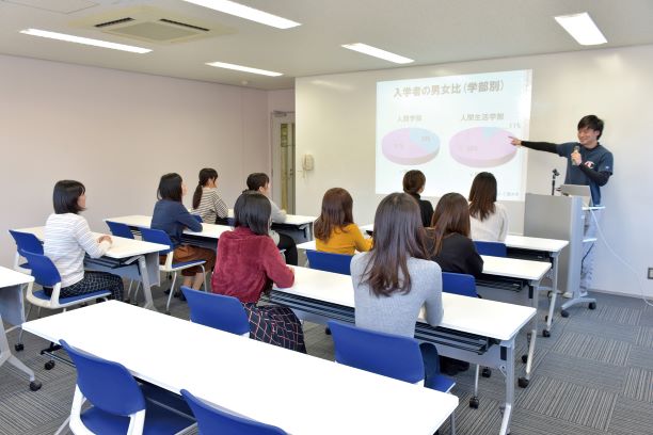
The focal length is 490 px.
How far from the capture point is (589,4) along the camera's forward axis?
3.64m

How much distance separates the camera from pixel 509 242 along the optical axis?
13.9 feet

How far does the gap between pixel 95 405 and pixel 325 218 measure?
6.70 ft

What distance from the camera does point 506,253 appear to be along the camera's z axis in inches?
158

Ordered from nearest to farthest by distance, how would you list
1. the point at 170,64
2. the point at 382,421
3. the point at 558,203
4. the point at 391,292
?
1. the point at 382,421
2. the point at 391,292
3. the point at 558,203
4. the point at 170,64

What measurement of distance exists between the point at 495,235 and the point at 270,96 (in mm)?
6499

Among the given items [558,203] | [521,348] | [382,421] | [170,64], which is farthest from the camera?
[170,64]

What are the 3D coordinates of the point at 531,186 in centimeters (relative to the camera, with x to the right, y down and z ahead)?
(245, -38, 585)

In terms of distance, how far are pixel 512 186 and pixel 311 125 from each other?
3187 mm

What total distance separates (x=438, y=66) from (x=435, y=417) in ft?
18.4

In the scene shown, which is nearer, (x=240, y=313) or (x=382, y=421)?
(x=382, y=421)

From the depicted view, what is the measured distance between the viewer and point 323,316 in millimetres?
2799

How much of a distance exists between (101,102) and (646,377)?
6.97 metres

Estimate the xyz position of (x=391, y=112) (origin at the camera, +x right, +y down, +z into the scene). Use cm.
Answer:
(90, -147, 684)

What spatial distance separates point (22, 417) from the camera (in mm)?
2828

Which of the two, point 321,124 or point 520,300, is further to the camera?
point 321,124

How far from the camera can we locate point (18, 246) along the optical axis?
445cm

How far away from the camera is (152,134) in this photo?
754cm

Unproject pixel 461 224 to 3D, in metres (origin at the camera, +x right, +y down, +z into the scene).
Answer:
(0.81, 0.04, 2.93)

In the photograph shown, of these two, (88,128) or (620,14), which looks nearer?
(620,14)

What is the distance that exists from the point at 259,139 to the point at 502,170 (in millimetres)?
4910

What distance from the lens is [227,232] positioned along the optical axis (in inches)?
108

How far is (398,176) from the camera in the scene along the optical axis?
22.7 ft
